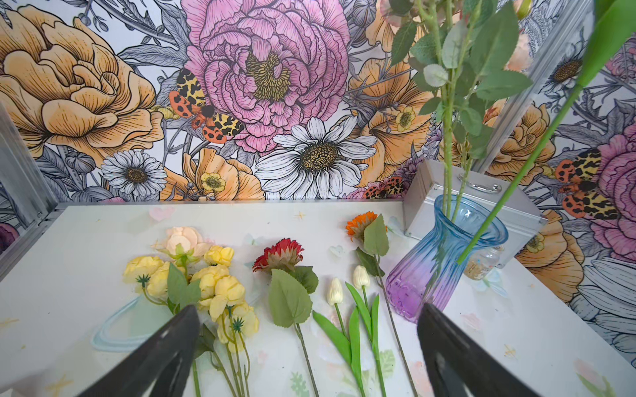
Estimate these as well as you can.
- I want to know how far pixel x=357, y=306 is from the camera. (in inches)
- Approx. 15.9 inches.
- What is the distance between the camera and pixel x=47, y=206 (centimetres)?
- Approx. 46.0 centimetres.
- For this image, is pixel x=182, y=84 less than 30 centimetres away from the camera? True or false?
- False.
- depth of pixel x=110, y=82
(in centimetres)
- Approx. 40.5 centimetres.
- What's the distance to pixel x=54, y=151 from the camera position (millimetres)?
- Approx. 441 millimetres.
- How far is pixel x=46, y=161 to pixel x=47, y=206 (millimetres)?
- Approx. 87 millimetres.
